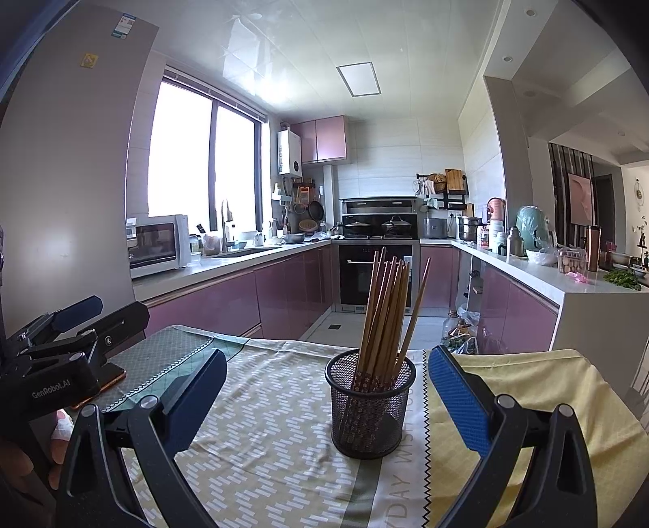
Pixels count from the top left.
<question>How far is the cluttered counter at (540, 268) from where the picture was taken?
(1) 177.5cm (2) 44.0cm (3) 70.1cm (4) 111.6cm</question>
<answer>(3)</answer>
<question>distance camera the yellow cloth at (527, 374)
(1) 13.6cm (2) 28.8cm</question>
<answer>(2)</answer>
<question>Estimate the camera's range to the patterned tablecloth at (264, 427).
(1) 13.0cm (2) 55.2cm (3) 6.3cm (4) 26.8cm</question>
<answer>(4)</answer>
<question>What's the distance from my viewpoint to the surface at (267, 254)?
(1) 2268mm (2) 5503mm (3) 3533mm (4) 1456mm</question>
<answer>(4)</answer>
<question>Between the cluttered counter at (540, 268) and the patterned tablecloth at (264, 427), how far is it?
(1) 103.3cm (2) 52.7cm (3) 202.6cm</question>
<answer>(1)</answer>
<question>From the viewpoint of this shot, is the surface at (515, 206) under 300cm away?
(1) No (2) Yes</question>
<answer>(2)</answer>
